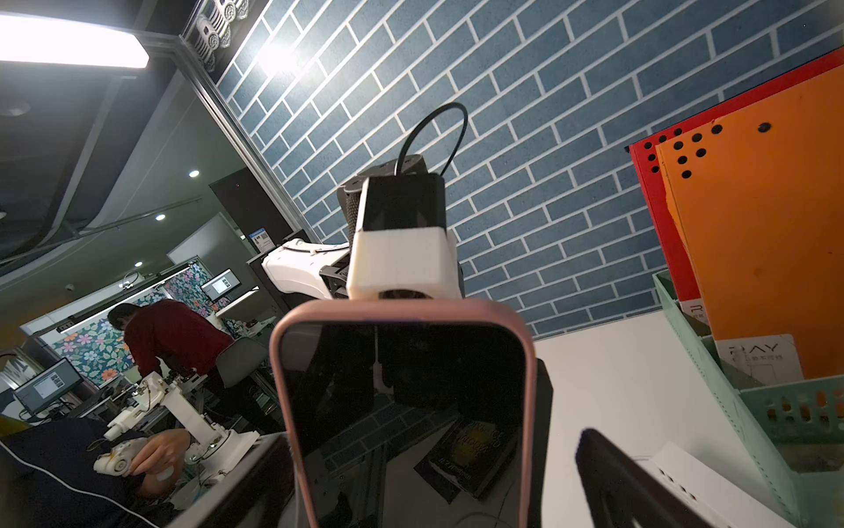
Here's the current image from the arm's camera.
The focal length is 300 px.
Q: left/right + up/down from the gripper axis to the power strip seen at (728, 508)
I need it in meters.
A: Right: 0.271 m; down: 0.207 m
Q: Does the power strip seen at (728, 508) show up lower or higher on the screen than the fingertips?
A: Lower
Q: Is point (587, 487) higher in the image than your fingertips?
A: No
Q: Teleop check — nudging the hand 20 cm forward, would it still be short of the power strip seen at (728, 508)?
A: No
